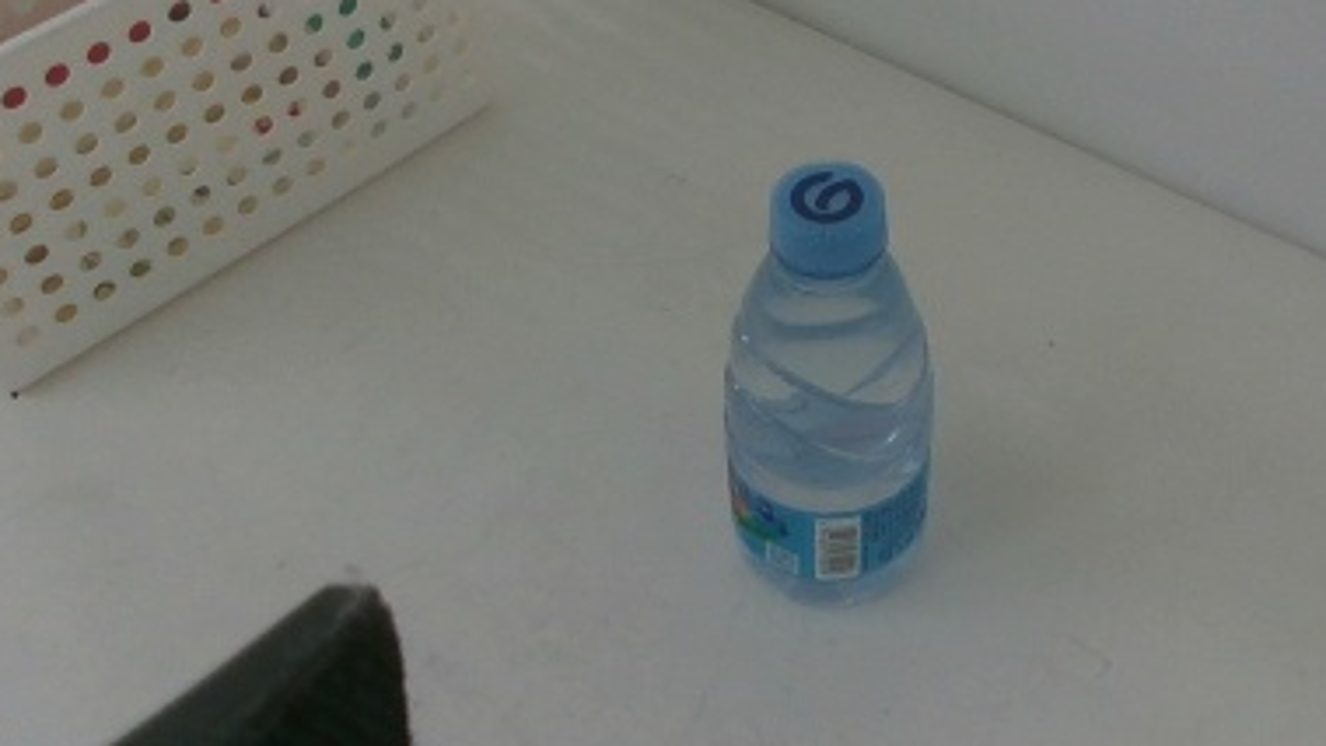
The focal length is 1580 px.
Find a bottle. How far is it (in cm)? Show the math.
Pixel: (830, 390)
Opposite edges: (725, 383), (932, 383)
Span in the image = 932 − 725 = 207 px
Actual span ≈ 6.1 cm
Distance = focal length × actual span / span in the image = 1580 × 6.1 / 207 = 46.6 cm
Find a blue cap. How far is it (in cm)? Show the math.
Pixel: (830, 225)
Opposite edges: (771, 218), (883, 218)
Span in the image = 883 − 771 = 112 px
Actual span ≈ 3.0 cm
Distance = focal length × actual span / span in the image = 1580 × 3.0 / 112 = 42.3 cm
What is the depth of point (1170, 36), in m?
0.618
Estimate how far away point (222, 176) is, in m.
0.596
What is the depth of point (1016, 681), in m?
0.507
